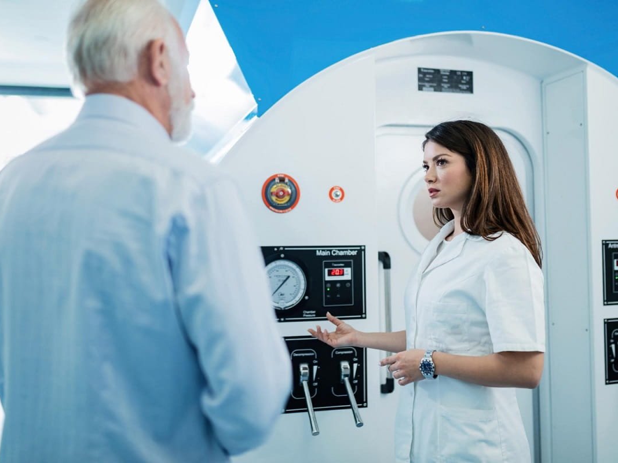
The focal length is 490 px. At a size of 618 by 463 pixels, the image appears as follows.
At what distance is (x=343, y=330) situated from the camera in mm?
1718

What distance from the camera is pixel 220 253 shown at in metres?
0.75

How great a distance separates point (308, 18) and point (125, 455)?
5.04 feet

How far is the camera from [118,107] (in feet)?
2.68

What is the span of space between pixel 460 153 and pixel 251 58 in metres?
0.81

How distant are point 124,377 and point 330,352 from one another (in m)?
1.08

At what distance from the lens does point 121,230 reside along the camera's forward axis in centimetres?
75

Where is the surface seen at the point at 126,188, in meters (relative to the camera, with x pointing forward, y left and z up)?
(0.75, 0.28, 0.06)

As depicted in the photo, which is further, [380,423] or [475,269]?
[380,423]

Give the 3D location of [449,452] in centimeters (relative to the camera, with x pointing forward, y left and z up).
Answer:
(143, -41, -64)

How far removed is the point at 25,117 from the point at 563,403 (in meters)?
6.54

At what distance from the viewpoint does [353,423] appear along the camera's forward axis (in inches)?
70.4

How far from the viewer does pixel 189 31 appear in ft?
7.51

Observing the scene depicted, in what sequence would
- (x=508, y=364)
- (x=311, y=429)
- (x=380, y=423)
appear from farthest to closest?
1. (x=380, y=423)
2. (x=311, y=429)
3. (x=508, y=364)

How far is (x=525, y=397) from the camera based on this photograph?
7.50 ft

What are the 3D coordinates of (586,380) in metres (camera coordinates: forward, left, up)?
(2.08, -1.17, -0.63)

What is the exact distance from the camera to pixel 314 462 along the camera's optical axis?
5.80ft

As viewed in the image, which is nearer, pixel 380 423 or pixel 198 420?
pixel 198 420

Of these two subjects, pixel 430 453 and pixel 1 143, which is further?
pixel 1 143

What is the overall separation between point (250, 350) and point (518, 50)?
185 centimetres

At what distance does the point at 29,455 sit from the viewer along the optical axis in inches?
31.8

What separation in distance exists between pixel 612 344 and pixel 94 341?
2084mm

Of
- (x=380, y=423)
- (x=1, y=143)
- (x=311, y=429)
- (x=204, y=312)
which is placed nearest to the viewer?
(x=204, y=312)
